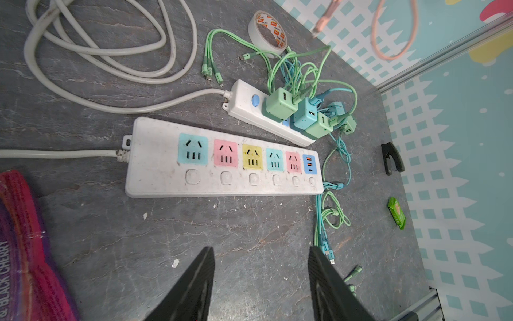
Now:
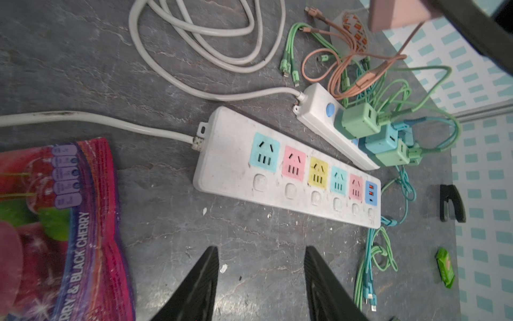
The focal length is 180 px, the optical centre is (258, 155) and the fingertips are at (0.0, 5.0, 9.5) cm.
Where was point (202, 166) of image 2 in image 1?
[128, 174]
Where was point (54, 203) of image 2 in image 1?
out of view
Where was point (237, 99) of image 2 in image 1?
[161, 108]
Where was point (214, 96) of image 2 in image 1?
[135, 110]
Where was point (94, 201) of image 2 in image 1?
[12, 230]
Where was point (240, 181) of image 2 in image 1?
[171, 179]
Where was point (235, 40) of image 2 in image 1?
[150, 55]
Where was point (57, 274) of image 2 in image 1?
out of view
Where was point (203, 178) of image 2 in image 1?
[130, 184]
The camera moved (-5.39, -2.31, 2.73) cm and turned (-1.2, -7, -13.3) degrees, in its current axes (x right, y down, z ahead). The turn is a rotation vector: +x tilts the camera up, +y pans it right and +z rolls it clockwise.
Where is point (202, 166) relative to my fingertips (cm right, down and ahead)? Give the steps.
Same point in image 1: (128, 174)
Lens distortion: small
With the camera's turn undone = (128, 174) rotated by (1.2, 7, 13.3) degrees = (158, 143)
Disparity in x = 158 - 202 = -44 px
Pixels from centre = 158 - 258 = -100 px
Depth = (focal length * move right - pixels from centre * move ahead) / disparity = (180 * (-5.39) - (-100) * 2.73) / (-44) = (-970.2 - (-273)) / (-44) = -697.2 / (-44) = 15.8 cm
Right of the camera = (x - centre x) * depth / focal length = (202 - 258) * 15.8 / 180 = -4.9 cm
Down from the camera = (y - centre y) * depth / focal length = (166 - 155) * 15.8 / 180 = 1.0 cm
From the fingertips = (right, down, depth) - fingertips = (-4.9, 1.0, 15.8) - (0.0, 5.0, 9.5) = (-4.9, -4.0, 6.3) cm
If I closed now, would that point be between the fingertips? no
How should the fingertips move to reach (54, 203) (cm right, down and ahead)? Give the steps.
Same point in image 1: out of view, so can't triangulate
Depth ~ 11.0 cm
Right of the camera ~ -12.6 cm
Down from the camera ~ 2.8 cm
From the fingertips = (right, down, depth) - fingertips = (-12.6, 2.8, 11.0) - (0.0, 5.0, 9.5) = (-12.6, -2.2, 1.5) cm
If I closed now, would that point be between the fingertips? no
